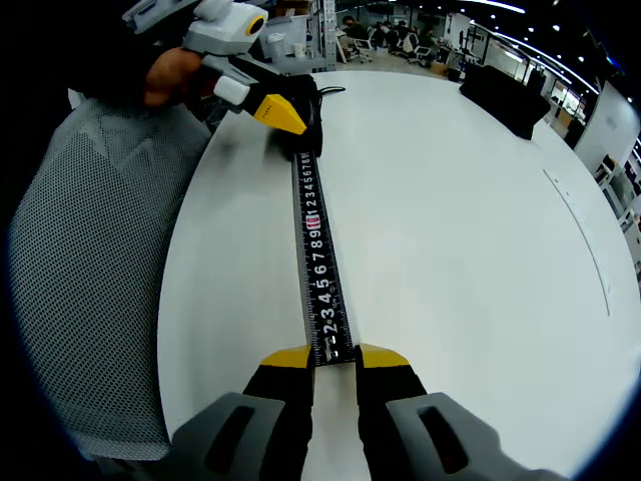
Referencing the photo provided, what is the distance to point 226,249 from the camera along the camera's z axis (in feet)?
0.547

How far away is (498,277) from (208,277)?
24.7 cm

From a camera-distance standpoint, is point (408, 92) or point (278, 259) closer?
point (278, 259)

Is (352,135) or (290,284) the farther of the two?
(352,135)

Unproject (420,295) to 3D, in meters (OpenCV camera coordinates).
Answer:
(0.066, 0.035, 0.140)

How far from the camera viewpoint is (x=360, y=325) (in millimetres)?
132

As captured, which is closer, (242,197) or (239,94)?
(239,94)

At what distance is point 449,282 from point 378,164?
0.138m

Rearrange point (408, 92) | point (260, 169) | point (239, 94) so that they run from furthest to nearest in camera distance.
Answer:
point (408, 92) → point (260, 169) → point (239, 94)

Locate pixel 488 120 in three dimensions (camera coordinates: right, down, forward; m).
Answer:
(0.346, -0.270, 0.299)

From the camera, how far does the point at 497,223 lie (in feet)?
0.548

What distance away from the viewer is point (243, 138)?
25.7cm

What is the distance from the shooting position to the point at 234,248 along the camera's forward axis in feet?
0.547

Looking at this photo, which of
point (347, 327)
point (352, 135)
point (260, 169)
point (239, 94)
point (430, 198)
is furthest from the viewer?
point (352, 135)

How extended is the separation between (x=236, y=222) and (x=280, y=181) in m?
0.061

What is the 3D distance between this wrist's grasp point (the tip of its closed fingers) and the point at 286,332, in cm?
3.2

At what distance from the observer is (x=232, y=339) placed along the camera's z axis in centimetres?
12.9

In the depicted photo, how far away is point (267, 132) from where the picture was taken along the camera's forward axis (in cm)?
25.9

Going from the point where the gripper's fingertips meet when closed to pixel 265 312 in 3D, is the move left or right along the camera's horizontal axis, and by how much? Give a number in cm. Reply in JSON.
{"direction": "left", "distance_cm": 4.7}

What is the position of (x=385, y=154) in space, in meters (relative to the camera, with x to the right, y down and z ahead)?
(0.065, -0.103, 0.219)

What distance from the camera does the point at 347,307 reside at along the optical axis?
0.139m

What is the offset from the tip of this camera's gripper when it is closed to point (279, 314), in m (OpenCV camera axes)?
(-0.037, -0.015, 0.013)

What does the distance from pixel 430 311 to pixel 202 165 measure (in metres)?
0.302

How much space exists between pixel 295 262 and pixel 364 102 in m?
0.306

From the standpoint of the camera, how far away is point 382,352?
9.3 centimetres

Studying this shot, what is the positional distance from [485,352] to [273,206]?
21.6cm

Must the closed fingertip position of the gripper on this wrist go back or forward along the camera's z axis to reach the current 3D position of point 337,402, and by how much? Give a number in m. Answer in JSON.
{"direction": "back", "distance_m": 0.019}
